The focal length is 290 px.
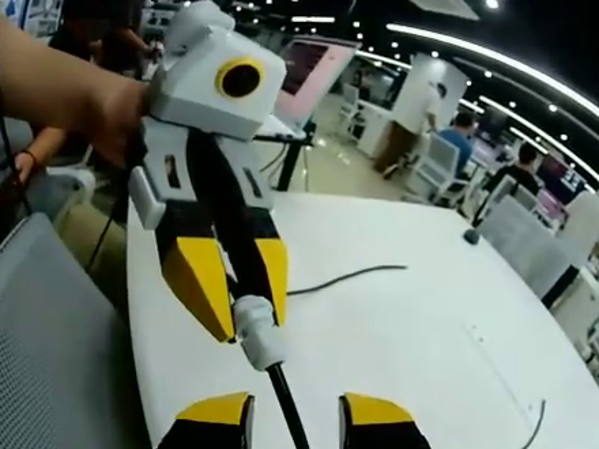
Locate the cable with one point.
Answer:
(298,437)

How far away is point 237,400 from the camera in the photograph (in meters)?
0.086

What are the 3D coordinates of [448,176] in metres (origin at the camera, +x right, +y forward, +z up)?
(1.544, 2.689, 0.533)

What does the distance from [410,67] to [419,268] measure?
5.932 m

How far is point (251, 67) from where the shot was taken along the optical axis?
13.8 cm

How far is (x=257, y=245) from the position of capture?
0.140m

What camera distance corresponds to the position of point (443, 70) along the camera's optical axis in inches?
186.93

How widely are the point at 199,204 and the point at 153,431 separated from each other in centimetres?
23.7

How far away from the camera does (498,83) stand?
168.96 inches

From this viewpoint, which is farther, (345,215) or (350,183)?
(350,183)

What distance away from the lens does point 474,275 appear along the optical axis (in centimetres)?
70.7

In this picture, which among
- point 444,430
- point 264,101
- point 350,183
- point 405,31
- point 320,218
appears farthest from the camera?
point 405,31

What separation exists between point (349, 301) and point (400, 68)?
6.235 m

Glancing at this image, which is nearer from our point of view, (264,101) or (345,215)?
(264,101)

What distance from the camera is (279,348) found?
109 mm

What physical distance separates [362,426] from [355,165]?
151.46 inches

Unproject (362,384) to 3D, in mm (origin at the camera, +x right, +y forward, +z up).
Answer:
(85, 326, -205)

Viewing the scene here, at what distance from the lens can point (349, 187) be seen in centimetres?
301.8

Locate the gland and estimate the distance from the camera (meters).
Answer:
(256, 325), 0.112 meters
